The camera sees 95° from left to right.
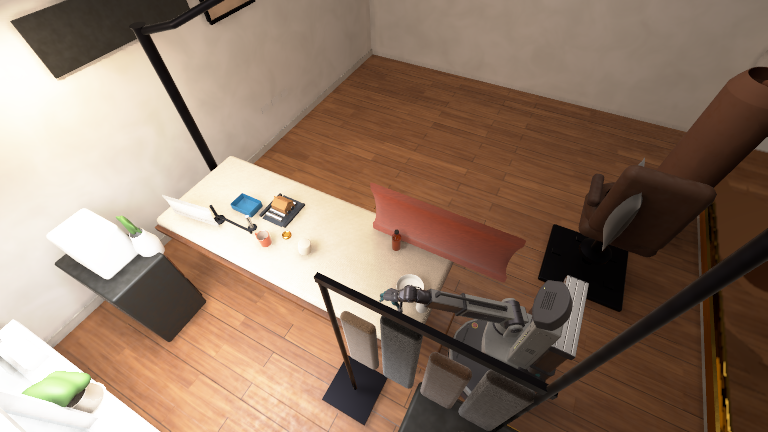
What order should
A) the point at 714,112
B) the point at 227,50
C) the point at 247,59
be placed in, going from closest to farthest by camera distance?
1. the point at 714,112
2. the point at 227,50
3. the point at 247,59

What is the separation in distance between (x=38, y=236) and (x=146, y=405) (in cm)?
145.2

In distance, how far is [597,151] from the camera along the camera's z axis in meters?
4.288

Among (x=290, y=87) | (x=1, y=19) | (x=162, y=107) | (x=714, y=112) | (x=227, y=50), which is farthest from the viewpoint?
(x=290, y=87)

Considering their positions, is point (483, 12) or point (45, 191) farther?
point (483, 12)

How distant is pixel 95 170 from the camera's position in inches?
106.84

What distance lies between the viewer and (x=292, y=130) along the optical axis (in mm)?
4629

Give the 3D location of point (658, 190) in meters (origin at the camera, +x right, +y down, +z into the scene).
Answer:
(1.676, -0.156, 2.152)

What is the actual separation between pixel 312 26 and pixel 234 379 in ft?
12.947

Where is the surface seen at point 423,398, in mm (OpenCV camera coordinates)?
(194, 896, 1730)

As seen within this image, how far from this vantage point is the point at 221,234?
2.645 meters

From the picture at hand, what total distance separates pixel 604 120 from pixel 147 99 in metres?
5.178

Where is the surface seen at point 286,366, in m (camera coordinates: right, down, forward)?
(-0.767, 1.184, 2.773)

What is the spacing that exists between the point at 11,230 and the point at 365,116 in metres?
3.616

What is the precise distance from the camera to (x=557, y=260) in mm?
3282

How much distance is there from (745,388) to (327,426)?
9.025 feet

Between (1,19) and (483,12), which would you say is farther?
(483,12)

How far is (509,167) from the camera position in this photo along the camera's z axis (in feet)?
13.571

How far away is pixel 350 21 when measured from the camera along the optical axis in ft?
16.429

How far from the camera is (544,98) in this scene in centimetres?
500.1

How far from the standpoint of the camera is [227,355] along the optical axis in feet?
9.293

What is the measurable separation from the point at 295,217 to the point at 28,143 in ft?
5.756

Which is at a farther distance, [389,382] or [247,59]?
[247,59]
